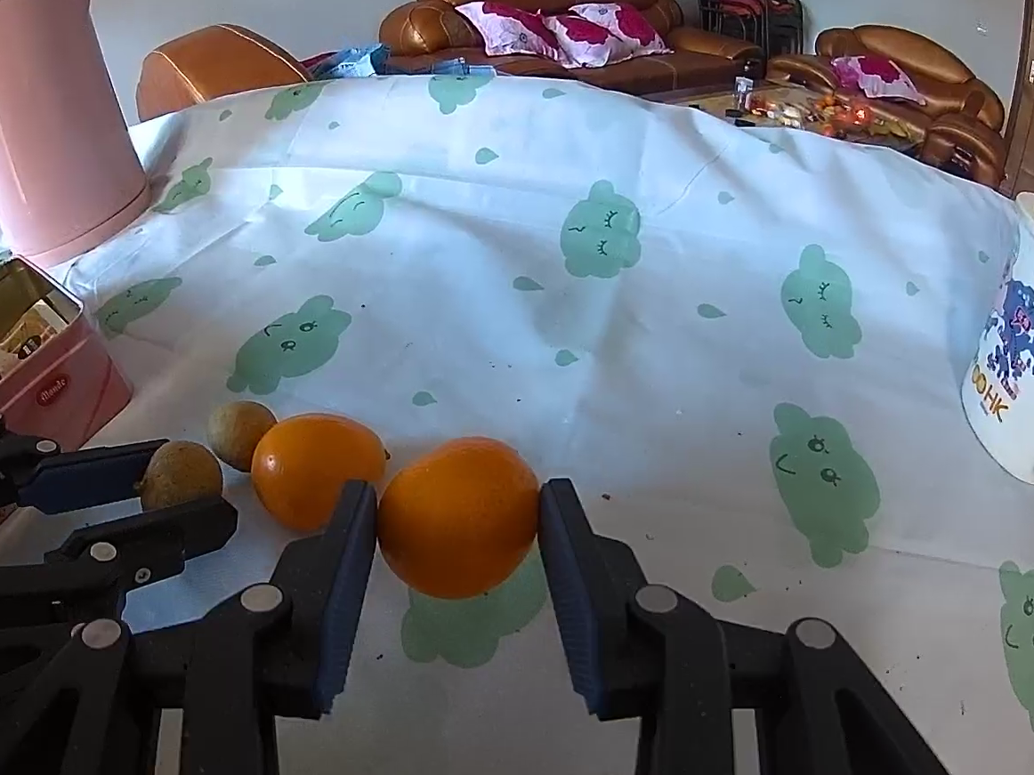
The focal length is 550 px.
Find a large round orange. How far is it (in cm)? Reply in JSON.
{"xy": [458, 512], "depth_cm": 10.9}
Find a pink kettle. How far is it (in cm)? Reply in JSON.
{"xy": [63, 183], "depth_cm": 31.5}
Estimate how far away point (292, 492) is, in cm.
14.8
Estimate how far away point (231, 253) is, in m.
0.30
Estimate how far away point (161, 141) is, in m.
0.42
